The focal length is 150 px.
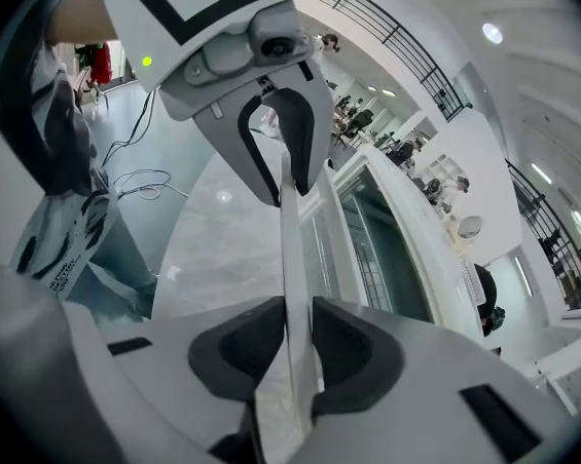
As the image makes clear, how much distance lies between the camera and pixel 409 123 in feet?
10.750

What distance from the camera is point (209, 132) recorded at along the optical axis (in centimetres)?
9.2

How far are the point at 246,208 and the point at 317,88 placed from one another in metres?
0.319

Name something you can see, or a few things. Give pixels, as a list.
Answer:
- handle (291, 247)
- glass door (378, 247)

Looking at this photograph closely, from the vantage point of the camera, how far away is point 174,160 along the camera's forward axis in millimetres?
1118

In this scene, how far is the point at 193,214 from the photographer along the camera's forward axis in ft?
0.990

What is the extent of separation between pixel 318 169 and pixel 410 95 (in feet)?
17.984

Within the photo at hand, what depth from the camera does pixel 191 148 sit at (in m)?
1.280

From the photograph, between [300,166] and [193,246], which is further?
[193,246]

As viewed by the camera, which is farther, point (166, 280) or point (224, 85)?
point (166, 280)

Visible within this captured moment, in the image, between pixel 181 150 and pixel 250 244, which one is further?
pixel 181 150

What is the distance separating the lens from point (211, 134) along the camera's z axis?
0.093 meters

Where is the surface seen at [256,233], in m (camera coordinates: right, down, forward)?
(-0.080, 0.004, 0.361)

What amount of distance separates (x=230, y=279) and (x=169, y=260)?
11.8 centimetres

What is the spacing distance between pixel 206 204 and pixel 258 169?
26.5 centimetres

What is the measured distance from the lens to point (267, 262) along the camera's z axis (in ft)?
1.120

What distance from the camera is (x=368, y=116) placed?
9.081 ft

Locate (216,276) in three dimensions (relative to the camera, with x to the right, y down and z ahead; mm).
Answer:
(-138, 84, 274)
